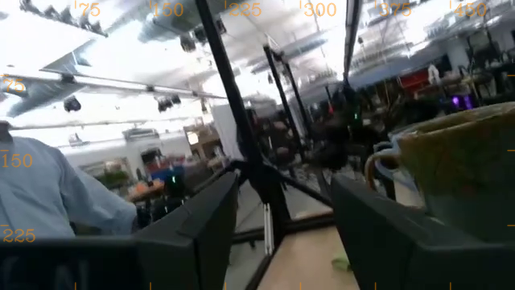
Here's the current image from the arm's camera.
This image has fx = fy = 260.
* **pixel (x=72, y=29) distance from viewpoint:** 10.0 feet
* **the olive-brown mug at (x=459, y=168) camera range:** 0.7 feet
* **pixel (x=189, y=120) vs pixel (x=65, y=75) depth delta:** 5.1 feet
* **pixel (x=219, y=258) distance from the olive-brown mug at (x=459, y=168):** 0.7 feet
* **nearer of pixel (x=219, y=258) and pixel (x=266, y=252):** pixel (x=219, y=258)
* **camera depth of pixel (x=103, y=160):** 14.9 feet
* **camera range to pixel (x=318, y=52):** 16.5 feet
